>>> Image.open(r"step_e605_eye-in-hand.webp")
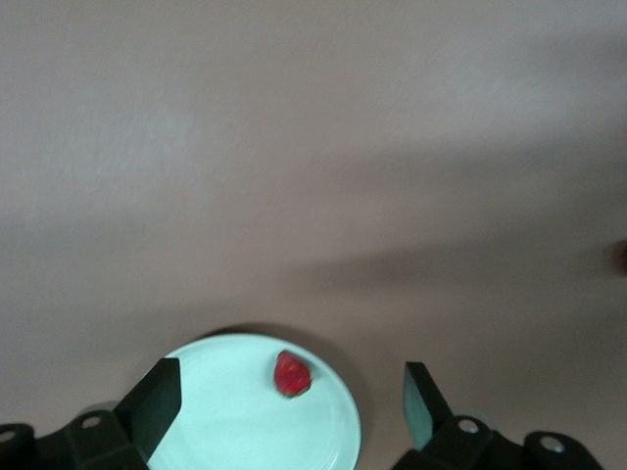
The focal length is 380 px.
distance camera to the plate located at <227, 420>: 33 centimetres
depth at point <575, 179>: 30 centimetres
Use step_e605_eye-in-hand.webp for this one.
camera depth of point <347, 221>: 30 centimetres
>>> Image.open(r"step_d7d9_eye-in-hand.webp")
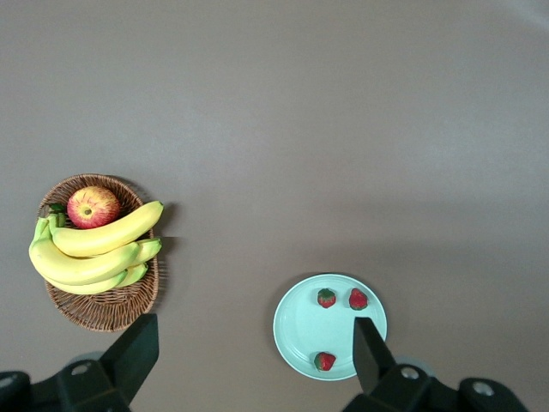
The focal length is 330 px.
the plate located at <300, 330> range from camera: 61 centimetres
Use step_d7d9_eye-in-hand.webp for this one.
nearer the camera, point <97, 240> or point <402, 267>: Point <97, 240>
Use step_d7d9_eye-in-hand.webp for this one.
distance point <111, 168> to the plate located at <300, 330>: 45 centimetres
